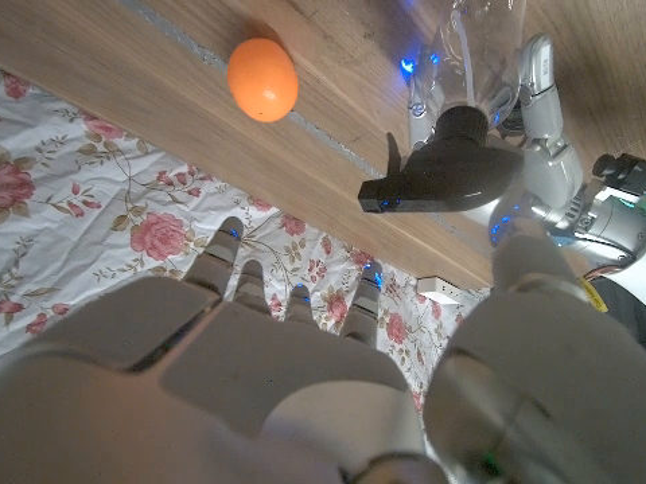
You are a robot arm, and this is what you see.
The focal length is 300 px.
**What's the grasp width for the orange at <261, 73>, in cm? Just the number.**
6.9

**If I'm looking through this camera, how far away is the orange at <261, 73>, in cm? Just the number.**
29.8

